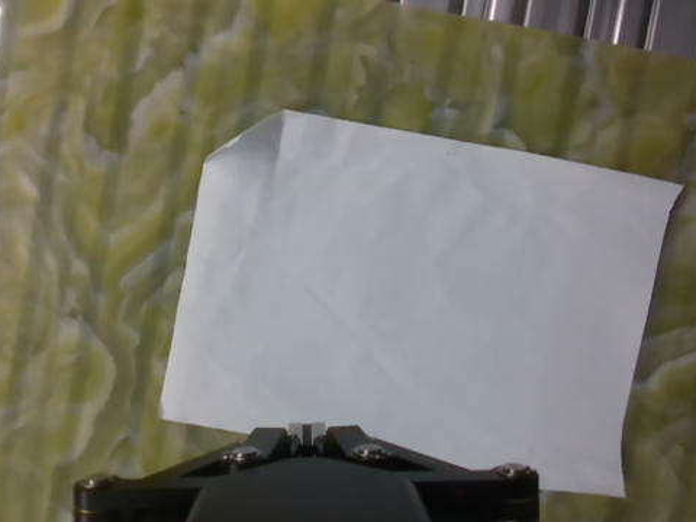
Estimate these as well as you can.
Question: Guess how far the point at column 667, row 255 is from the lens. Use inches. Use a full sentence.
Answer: The depth at the point at column 667, row 255 is 16.6 inches.

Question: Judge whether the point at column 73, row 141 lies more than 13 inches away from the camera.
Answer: yes

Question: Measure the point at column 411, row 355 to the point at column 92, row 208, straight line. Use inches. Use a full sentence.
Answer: Measured point to point, the point at column 411, row 355 and the point at column 92, row 208 are 8.8 inches apart.

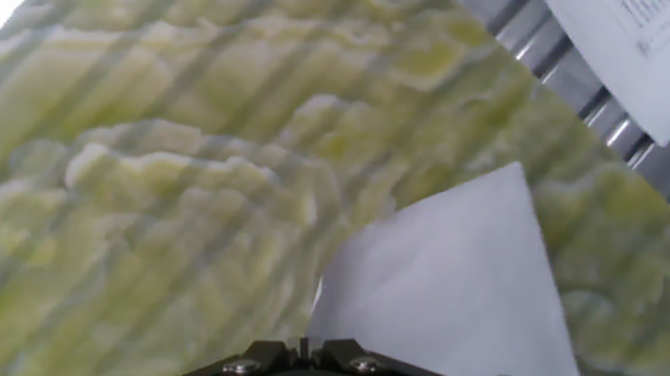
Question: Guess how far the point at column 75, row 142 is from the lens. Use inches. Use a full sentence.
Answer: The depth at the point at column 75, row 142 is 14.3 inches.

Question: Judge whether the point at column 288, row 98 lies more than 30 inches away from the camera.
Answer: no

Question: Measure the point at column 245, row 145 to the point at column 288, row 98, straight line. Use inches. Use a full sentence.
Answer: Measured point to point, the point at column 245, row 145 and the point at column 288, row 98 are 1.5 inches apart.

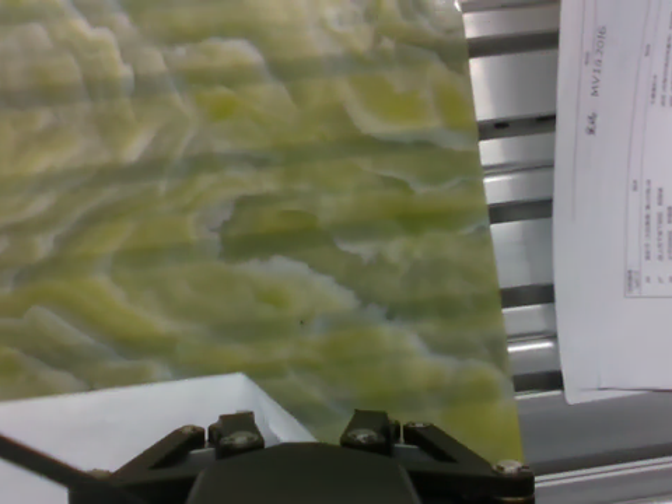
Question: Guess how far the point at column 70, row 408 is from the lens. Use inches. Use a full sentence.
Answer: The depth at the point at column 70, row 408 is 10.7 inches.

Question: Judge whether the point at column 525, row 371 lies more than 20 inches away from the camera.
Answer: no

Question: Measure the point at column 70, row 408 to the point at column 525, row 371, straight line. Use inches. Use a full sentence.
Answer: Measured point to point, the point at column 70, row 408 and the point at column 525, row 371 are 7.9 inches apart.

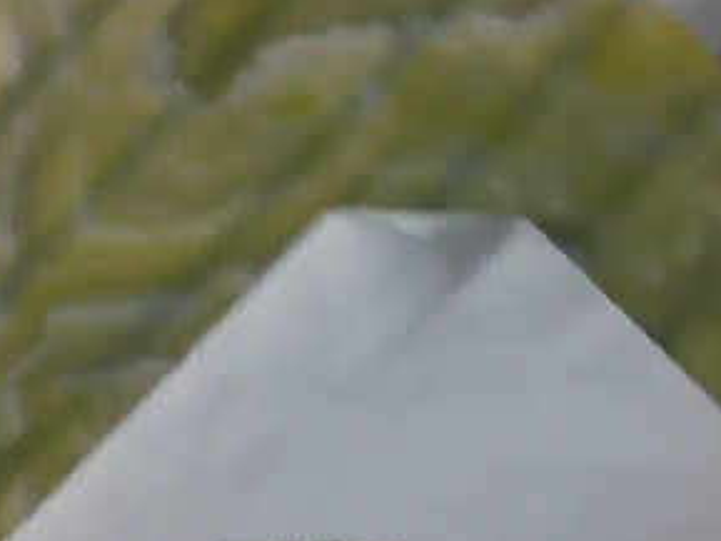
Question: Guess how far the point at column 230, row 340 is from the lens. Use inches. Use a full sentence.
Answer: The depth at the point at column 230, row 340 is 13.3 inches.

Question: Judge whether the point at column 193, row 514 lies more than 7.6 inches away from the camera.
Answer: yes

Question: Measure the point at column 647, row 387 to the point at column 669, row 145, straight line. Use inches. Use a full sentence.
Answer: Measured point to point, the point at column 647, row 387 and the point at column 669, row 145 are 2.9 inches apart.

